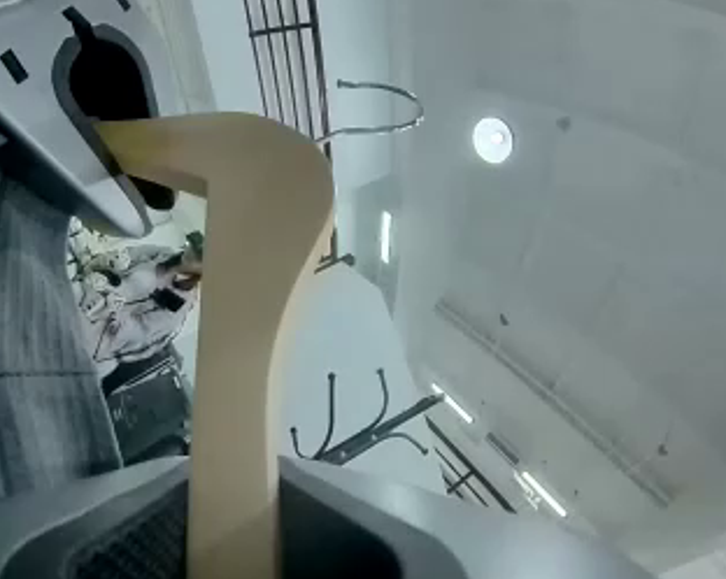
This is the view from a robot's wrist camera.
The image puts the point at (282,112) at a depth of 3.79 meters.
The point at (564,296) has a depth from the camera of 4.84 meters.
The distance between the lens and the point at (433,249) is 5.95 meters.
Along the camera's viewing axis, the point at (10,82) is 0.07 meters out.
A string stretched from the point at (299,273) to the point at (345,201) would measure 5.17 meters.
